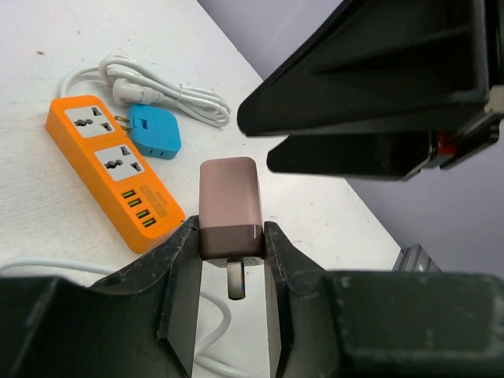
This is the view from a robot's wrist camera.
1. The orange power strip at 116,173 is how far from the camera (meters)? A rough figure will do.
About 0.27 meters.
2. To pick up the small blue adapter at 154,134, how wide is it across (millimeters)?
Approximately 57 millimeters.
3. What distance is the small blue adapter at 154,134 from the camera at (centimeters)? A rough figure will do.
Somewhere near 35 centimeters.
